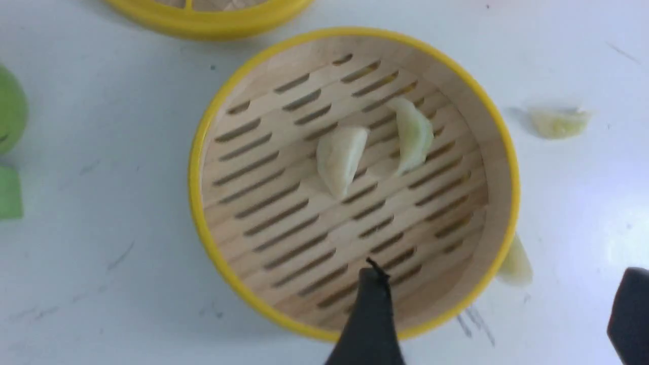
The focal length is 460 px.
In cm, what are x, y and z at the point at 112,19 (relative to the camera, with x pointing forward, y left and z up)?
(33.4, 15.6, 12.3)

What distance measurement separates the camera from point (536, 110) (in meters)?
0.408

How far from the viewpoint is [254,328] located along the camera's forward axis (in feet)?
1.069

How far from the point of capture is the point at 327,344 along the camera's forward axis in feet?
1.098

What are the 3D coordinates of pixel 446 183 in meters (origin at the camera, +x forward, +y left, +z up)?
(0.329, -0.085, 0.004)

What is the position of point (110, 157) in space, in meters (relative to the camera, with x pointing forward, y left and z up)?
(0.321, 0.151, 0.022)

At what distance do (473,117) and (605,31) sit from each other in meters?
0.222

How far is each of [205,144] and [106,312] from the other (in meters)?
0.133

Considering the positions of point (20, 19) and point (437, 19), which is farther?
point (437, 19)

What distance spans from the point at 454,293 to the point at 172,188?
0.677 feet

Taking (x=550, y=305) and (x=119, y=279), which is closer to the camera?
(x=119, y=279)

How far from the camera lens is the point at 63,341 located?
300mm

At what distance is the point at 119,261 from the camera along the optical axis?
12.31 inches

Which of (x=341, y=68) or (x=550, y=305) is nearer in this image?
(x=341, y=68)

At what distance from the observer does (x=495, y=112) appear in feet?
1.018

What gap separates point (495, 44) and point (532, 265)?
196 millimetres

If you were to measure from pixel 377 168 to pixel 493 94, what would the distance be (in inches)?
5.91

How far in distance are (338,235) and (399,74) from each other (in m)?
0.121

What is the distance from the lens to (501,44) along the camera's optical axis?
0.411 meters

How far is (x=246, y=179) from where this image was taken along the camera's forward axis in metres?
0.312

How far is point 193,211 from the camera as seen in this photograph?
27.5 centimetres
